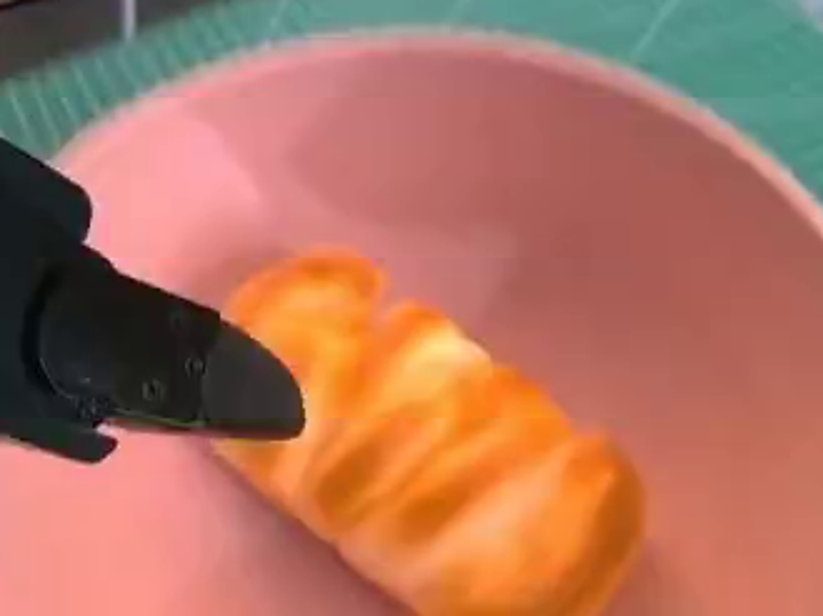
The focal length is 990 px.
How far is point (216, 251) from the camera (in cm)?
26.7
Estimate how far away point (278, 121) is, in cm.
26.7
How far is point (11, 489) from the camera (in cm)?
20.4
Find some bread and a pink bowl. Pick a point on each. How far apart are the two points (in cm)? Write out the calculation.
Bread: at (449, 467), depth ≈ 21.4 cm
Pink bowl: at (761, 306), depth ≈ 22.2 cm
Offset in the image plane ≈ 8.0 cm
Depth offset = 22.2 - 21.4 = 0.8 cm
Straight-line distance = √(offset in the image plane² + depth offset²) = √(8.0² + 0.8²) = 8.0 cm
